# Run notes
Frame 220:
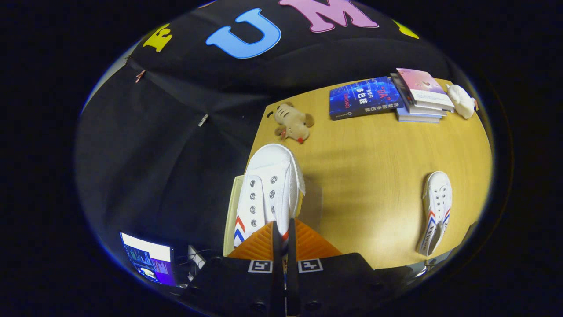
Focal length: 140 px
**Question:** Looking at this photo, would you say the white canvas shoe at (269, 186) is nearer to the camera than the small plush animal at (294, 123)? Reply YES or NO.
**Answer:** YES.

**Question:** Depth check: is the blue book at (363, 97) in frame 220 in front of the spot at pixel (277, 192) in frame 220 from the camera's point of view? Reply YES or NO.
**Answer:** NO.

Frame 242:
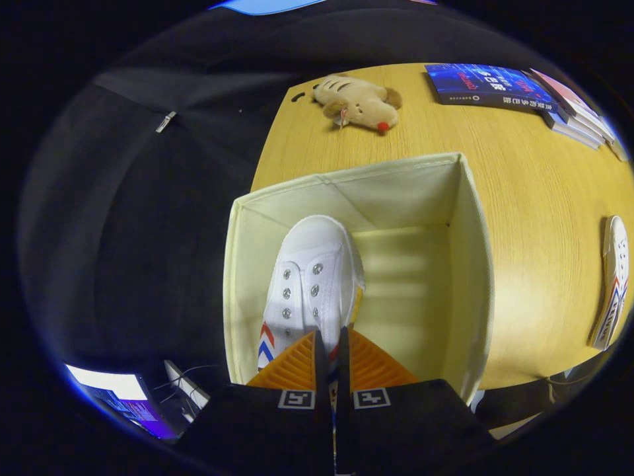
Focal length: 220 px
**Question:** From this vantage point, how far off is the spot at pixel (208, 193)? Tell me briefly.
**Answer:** 75.6 centimetres, roughly.

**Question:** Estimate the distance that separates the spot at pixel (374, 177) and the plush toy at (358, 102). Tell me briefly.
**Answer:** Close to 26.8 centimetres.

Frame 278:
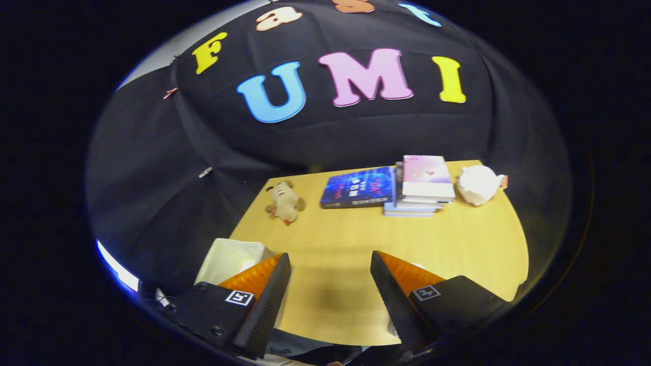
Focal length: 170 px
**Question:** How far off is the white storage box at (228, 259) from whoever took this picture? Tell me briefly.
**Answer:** Roughly 40.6 centimetres from the viewpoint.

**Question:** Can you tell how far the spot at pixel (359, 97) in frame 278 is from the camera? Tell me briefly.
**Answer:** Looks like 59.5 centimetres.

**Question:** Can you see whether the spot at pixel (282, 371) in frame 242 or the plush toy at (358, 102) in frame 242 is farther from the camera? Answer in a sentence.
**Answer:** The farther one is the plush toy at (358, 102) in frame 242.

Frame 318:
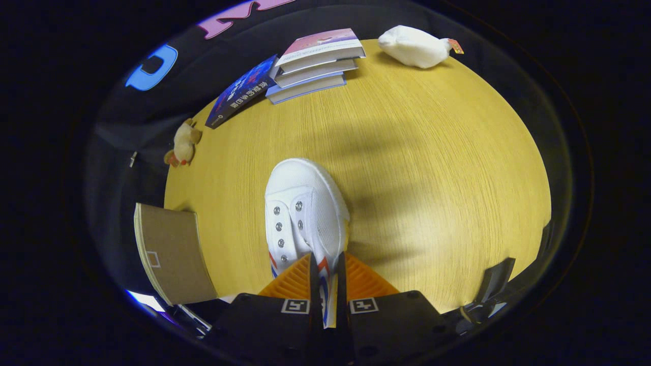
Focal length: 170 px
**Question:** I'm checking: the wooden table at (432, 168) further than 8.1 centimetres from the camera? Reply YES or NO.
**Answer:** YES.

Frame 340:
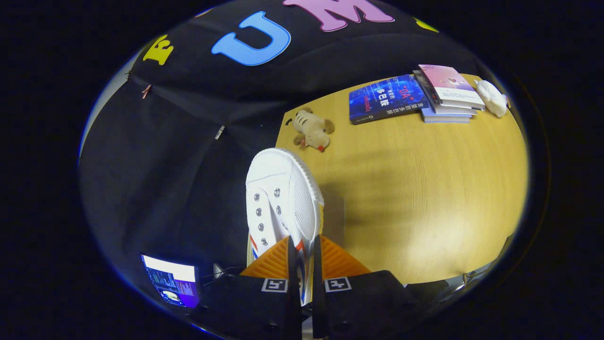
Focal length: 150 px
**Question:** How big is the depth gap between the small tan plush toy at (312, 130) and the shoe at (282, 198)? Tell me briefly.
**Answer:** Roughly 38.1 centimetres.

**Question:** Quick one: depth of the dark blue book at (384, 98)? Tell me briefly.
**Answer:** 38.0 centimetres, roughly.

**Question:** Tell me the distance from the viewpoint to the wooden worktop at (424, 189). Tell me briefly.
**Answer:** Close to 28.8 centimetres.

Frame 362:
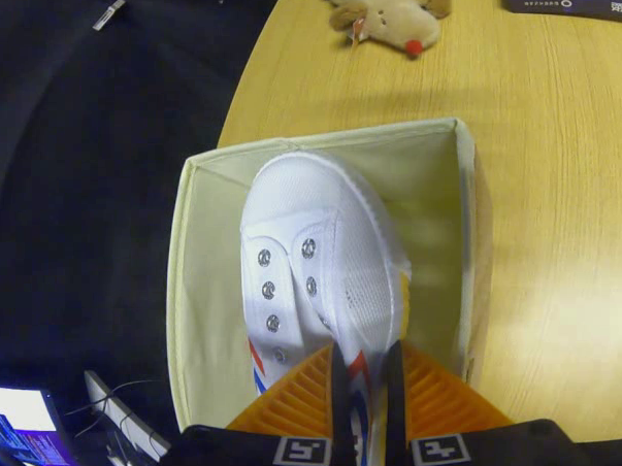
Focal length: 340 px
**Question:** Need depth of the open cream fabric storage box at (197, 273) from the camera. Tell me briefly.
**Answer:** Looks like 24.7 centimetres.

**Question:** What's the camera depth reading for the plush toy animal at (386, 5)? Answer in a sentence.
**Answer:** That's 29.7 centimetres.

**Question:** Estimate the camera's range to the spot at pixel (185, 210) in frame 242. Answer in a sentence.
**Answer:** The spot at pixel (185, 210) in frame 242 sits about 68.6 centimetres away.

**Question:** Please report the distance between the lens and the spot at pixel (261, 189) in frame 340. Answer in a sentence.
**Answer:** The depth is 15.8 centimetres.

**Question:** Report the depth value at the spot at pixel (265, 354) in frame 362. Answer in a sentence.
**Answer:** I'd say 15.5 centimetres.

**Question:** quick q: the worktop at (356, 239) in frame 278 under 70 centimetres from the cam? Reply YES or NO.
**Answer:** YES.

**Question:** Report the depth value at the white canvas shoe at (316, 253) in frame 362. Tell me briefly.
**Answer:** 14.7 centimetres, roughly.

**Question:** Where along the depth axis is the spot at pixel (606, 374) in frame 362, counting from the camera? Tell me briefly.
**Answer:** Estimated at 18.9 centimetres.

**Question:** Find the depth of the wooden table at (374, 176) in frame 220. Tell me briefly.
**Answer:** Depth: 33.5 centimetres.

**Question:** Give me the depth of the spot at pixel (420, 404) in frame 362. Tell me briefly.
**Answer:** Looks like 9.2 centimetres.

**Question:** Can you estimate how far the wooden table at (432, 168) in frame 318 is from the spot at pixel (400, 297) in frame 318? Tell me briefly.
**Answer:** Roughly 17.3 centimetres in a straight line.

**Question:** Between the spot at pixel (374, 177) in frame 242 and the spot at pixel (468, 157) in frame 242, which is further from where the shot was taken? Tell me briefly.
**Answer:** Farther: the spot at pixel (468, 157) in frame 242

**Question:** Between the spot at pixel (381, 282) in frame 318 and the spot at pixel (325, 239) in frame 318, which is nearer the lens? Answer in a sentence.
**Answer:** The spot at pixel (381, 282) in frame 318 sits closer.

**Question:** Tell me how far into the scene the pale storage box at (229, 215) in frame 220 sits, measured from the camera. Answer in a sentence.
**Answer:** I'd estimate 34.9 centimetres.

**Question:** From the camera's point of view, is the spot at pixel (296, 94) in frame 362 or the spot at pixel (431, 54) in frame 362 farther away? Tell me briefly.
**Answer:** Farther: the spot at pixel (296, 94) in frame 362

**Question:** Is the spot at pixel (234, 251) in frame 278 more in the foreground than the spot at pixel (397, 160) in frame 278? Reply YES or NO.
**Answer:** YES.

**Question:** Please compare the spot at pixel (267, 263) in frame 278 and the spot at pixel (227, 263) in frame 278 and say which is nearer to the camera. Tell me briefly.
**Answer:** Looks like the spot at pixel (267, 263) in frame 278.

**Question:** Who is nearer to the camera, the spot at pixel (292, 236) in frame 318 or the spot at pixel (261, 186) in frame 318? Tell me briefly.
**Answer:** The spot at pixel (292, 236) in frame 318, it seems.

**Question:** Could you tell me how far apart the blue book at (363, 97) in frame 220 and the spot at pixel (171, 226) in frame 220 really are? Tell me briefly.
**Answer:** roughly 123.4 centimetres

